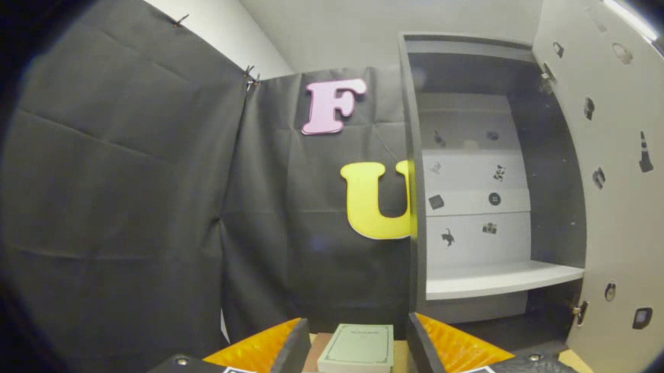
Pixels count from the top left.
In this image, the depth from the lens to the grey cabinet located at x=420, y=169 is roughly 0.401m.
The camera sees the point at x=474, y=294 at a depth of 0.347m.
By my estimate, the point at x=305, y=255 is 0.888m from the camera.
